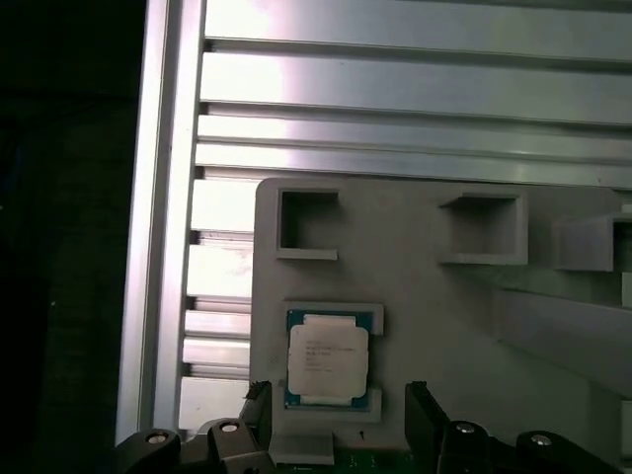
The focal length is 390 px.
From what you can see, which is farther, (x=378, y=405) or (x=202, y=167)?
(x=202, y=167)

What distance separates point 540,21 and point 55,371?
1.287 m

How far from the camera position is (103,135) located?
108.2cm

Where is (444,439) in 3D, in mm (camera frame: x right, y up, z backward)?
(35, -54, -105)

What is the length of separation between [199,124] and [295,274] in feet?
0.360

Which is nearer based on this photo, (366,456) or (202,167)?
(366,456)

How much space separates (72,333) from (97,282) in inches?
6.08

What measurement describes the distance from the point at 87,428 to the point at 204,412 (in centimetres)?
107.5

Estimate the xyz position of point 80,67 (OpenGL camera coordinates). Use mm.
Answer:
(-653, 487, -1077)

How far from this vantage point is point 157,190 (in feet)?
0.784

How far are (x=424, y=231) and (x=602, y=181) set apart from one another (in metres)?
0.117

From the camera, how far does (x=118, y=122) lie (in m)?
1.080

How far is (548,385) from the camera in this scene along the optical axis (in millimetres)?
227

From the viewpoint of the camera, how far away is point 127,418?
0.233 metres

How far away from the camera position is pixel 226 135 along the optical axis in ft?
0.791

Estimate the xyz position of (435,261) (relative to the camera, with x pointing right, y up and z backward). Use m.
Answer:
(0.071, -0.011, -0.229)

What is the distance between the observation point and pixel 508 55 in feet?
0.787

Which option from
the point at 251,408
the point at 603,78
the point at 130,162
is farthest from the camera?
the point at 130,162

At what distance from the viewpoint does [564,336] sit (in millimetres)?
165

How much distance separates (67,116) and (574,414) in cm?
128.7

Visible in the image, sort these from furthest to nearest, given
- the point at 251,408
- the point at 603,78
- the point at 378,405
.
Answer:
the point at 603,78 → the point at 378,405 → the point at 251,408

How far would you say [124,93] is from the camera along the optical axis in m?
1.072

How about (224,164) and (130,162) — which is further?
(130,162)
